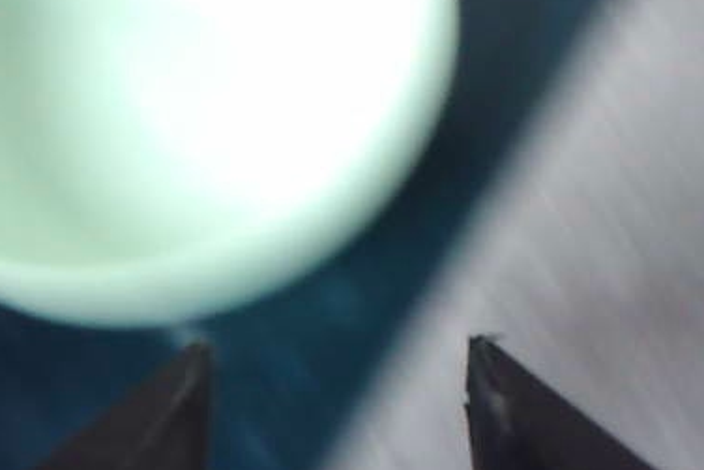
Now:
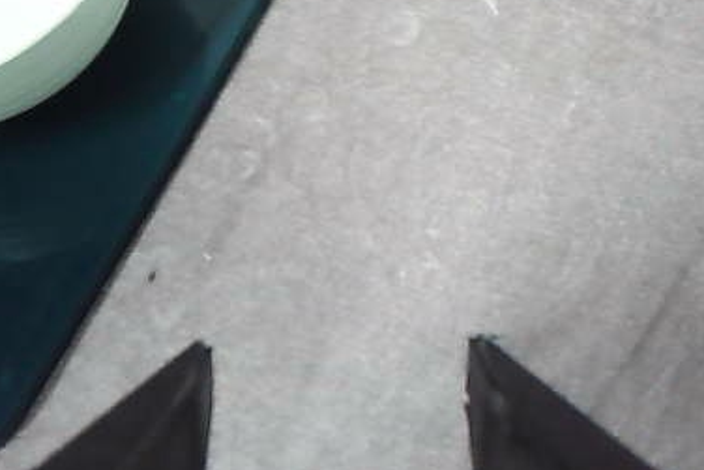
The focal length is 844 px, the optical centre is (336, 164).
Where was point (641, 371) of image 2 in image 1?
out of view
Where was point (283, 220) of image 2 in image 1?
hidden
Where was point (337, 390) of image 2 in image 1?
out of view
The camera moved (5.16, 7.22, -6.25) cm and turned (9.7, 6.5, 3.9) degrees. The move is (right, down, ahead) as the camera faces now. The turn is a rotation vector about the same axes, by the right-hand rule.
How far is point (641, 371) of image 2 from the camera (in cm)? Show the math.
In image 1: out of view, so can't triangulate
Estimated depth: about 23.6 cm
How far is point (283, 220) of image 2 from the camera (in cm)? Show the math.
In image 1: hidden, so can't triangulate
Estimated depth: about 26.2 cm
